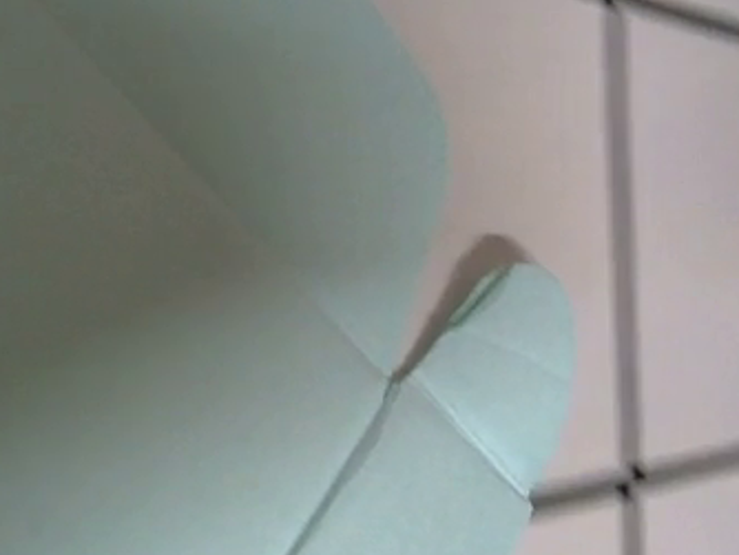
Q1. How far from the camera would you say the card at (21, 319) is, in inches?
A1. Maybe 4.2 inches.

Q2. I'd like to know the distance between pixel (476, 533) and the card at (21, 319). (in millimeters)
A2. ~87 millimeters

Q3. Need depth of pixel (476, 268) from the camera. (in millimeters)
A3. Roughly 155 millimeters.

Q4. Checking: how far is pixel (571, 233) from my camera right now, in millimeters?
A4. Somewhere near 172 millimeters.

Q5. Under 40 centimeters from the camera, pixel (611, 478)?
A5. Yes

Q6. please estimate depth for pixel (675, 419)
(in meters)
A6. Estimated at 0.191 meters.

